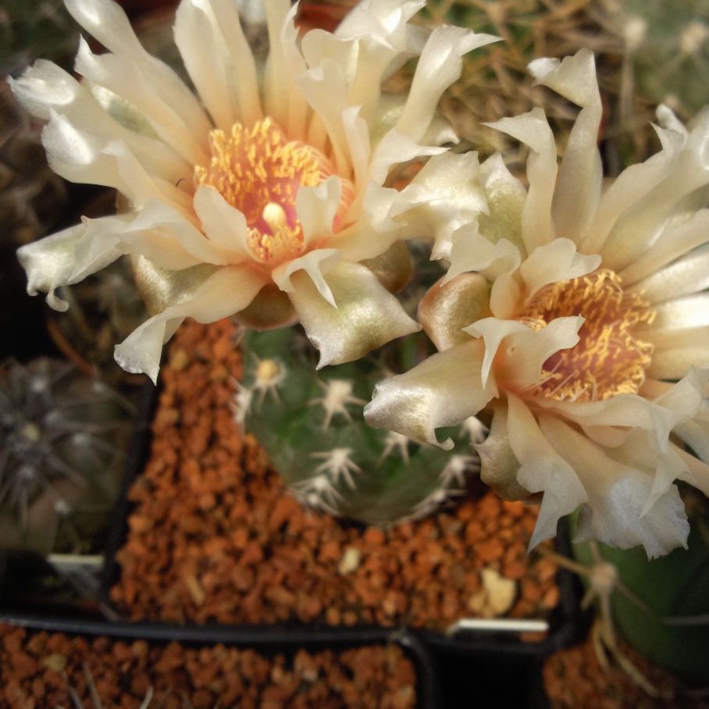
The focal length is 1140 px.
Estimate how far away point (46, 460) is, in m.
0.198
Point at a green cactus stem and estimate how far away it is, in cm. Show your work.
Location: (341, 436)
Edges: (245, 363), (443, 506)
Apparent size = √((443 - 245)² + (506 - 363)²) = 244 px
Physical size ≈ 3.6 cm
Distance = focal length × physical size / apparent size = 1140 × 3.6 / 244 = 16.8 cm
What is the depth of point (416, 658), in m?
0.180
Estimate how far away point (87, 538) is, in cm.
20.7
